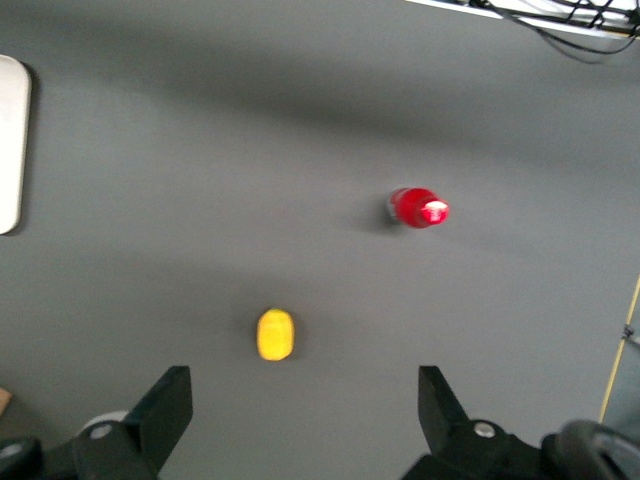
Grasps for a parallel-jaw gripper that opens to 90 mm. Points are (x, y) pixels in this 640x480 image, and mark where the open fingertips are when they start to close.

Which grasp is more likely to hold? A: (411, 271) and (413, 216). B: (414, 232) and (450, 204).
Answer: B

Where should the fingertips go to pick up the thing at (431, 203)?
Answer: [[406, 232], [440, 185]]

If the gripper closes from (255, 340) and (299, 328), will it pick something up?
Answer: Yes

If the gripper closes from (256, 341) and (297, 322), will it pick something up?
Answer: Yes

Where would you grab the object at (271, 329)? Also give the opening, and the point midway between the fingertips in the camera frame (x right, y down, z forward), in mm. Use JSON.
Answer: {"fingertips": [[255, 331], [299, 331]], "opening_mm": 69, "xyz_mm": [-74, 142, 600]}

